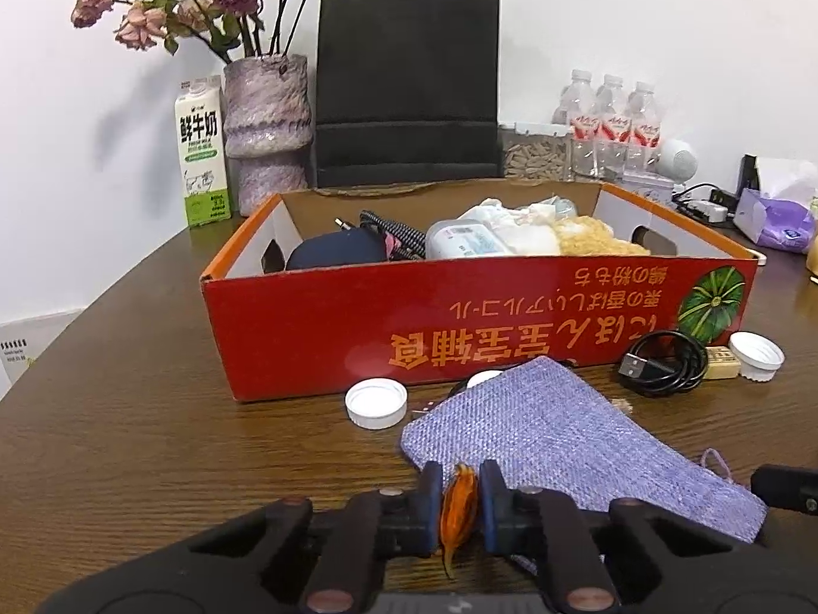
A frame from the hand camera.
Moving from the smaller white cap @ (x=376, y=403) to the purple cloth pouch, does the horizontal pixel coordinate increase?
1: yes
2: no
1: yes
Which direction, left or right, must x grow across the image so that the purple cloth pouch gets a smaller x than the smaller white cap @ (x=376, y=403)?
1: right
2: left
2: left
